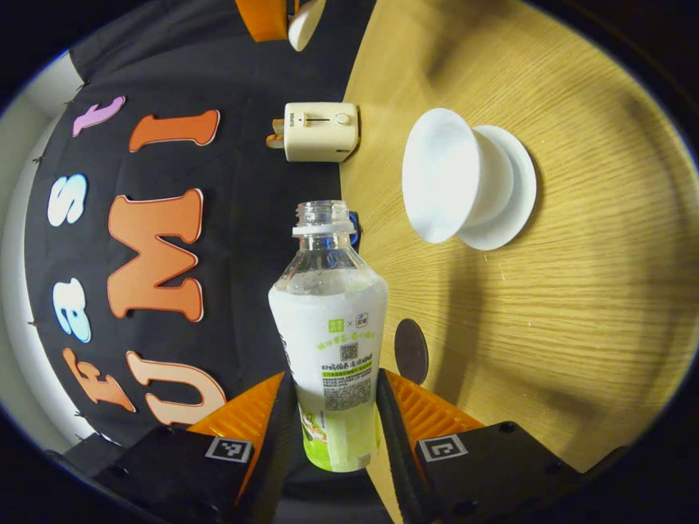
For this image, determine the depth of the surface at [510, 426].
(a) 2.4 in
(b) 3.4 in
a
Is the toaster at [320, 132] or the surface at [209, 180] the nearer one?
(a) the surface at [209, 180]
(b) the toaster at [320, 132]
b
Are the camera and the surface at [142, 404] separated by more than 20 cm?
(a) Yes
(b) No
a
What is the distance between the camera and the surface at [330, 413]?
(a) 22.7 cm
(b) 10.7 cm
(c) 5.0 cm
b
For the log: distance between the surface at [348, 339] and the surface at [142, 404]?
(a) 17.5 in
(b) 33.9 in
b
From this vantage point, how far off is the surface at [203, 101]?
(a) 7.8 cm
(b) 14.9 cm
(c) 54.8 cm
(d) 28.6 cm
c
